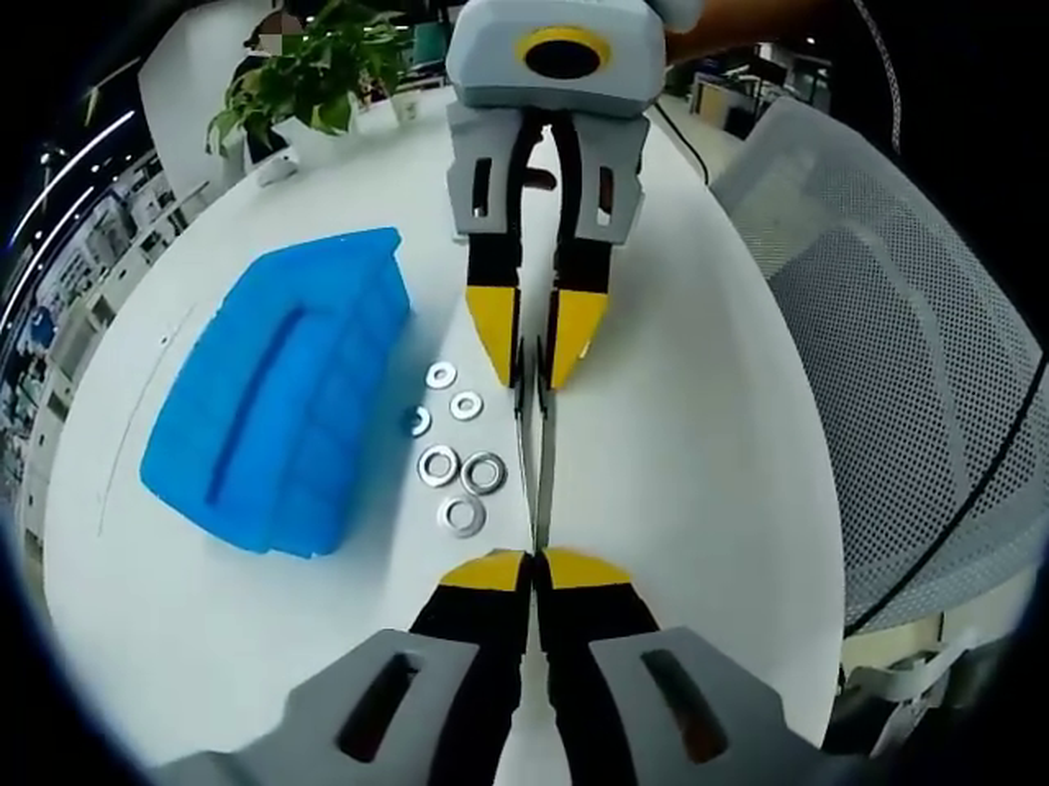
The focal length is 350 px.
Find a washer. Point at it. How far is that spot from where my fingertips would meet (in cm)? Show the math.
Where the fingertips would meet: at (540, 556), depth ~ 11.6 cm
Washer: at (482, 459), depth ~ 14.6 cm
Forward = object depth - fingertip depth = 14.6 - 11.6 = 3.0 cm
Right of the fingertips ~ -2.4 cm
Down from the fingertips ~ -3.1 cm
Total distance = sqrt(forward**2 + right**2 + down**2) = sqrt(3.0**2 + (-2.4)**2 + (-3.1)**2) = 4.9 cm
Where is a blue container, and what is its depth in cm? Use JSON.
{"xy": [253, 451], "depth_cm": 14.8}
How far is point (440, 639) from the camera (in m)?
0.055
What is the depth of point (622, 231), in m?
0.128
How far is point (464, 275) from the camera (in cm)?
21.5
